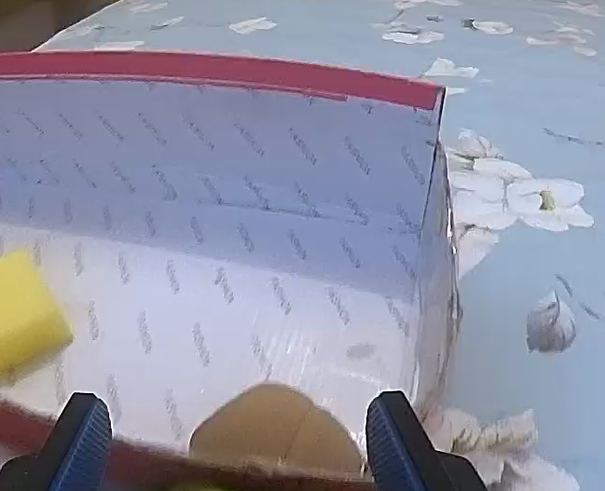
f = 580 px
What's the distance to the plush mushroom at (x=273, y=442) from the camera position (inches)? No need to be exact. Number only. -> 7
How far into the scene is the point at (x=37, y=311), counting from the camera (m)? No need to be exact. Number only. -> 0.22
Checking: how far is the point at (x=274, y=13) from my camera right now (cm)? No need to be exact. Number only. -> 69
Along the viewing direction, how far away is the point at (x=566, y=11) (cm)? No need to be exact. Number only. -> 83
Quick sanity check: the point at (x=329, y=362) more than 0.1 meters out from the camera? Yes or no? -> yes
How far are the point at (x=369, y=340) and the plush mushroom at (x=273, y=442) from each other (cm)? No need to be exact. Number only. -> 9
